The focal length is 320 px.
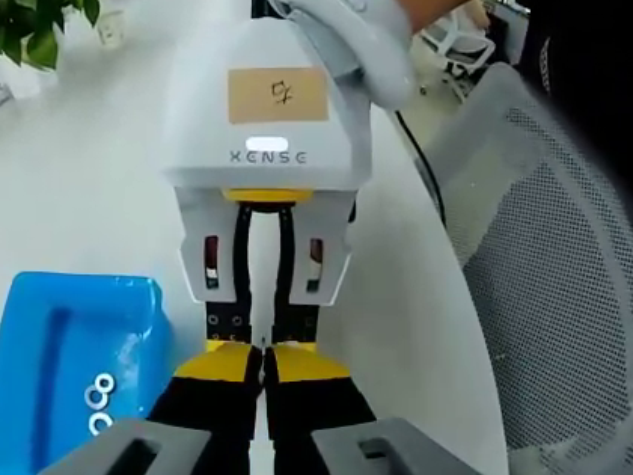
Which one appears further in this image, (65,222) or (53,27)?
(53,27)

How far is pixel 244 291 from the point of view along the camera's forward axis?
15.3 cm

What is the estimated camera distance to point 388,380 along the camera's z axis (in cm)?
21.3

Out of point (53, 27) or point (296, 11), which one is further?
point (53, 27)

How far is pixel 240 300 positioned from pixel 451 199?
0.287 meters

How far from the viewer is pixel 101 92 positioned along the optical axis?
1.261ft

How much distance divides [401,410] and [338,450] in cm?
18.1

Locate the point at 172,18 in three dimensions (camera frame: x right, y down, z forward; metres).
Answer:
(-0.367, -0.589, 0.639)

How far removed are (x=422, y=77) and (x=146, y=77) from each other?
2.319 meters

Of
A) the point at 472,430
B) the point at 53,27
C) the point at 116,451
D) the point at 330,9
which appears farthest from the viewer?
the point at 53,27

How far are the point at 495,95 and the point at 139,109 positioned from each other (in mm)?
450

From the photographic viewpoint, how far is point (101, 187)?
0.275 metres

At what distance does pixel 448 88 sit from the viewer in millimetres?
2137

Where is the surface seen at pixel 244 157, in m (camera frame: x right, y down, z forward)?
(-0.017, -0.020, 0.075)

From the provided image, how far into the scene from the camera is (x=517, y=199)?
0.919ft

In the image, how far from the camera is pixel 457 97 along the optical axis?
203.5cm

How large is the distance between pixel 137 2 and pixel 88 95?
825 millimetres

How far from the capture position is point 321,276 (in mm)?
153

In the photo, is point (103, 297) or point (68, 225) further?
point (68, 225)

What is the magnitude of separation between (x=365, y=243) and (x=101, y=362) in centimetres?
23.7

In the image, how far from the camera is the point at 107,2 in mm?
845

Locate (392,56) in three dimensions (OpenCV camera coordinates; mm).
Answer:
(24, -50, 78)

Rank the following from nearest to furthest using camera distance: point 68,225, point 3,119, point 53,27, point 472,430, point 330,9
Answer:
point 330,9 → point 472,430 → point 68,225 → point 53,27 → point 3,119
